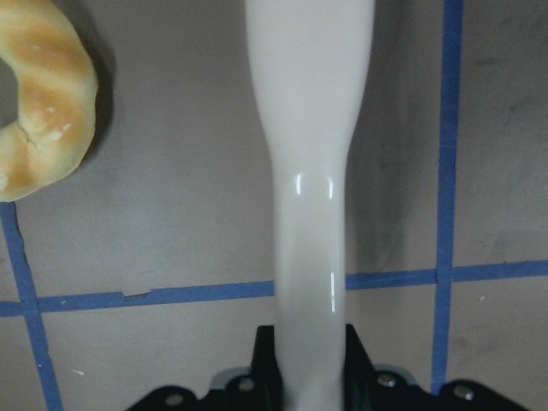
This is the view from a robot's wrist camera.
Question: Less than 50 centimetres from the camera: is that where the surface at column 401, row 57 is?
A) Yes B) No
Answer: A

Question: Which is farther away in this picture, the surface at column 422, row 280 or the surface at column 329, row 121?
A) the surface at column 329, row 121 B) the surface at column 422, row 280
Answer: B

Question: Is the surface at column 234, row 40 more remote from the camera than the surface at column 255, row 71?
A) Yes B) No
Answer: A

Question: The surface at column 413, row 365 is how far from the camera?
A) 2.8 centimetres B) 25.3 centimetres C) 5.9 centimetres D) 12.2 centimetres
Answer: B

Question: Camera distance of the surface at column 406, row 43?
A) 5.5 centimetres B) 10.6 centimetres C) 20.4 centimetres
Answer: C

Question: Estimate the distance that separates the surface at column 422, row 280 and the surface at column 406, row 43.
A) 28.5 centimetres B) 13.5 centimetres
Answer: B

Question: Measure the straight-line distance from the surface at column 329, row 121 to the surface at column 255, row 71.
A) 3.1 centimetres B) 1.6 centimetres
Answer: A

